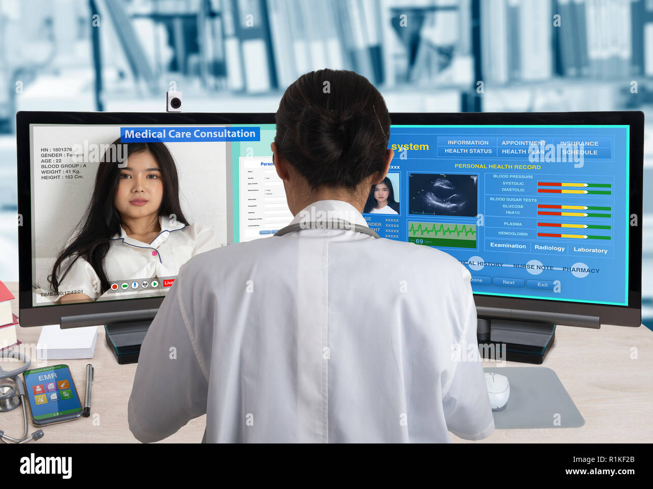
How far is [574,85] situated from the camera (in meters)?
2.45

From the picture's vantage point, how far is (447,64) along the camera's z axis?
98.6 inches

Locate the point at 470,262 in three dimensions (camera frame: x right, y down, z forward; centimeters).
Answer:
(32, 4, 132)

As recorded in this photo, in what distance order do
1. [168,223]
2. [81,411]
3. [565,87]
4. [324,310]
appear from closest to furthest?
[324,310]
[81,411]
[168,223]
[565,87]

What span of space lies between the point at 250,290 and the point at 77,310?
27.6 inches

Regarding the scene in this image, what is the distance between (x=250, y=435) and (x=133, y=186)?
0.69 m

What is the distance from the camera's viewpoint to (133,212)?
1286mm

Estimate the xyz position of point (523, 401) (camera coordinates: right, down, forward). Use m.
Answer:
(0.36, 0.29, 1.10)

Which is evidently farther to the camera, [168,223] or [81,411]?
[168,223]

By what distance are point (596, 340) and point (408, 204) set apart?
21.5 inches

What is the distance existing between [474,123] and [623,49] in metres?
1.52

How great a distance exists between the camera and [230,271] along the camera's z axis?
76cm

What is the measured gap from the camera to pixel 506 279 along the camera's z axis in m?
1.30

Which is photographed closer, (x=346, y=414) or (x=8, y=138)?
(x=346, y=414)

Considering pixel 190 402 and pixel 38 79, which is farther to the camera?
pixel 38 79

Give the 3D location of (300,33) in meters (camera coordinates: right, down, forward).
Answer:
(-0.11, -0.89, 2.54)

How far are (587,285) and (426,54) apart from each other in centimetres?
155

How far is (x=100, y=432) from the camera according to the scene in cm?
100

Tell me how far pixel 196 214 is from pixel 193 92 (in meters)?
1.36

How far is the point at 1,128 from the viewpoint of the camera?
2.51 metres

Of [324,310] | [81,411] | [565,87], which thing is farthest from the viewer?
[565,87]

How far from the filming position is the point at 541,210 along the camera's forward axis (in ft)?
4.08

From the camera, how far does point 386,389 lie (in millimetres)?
767
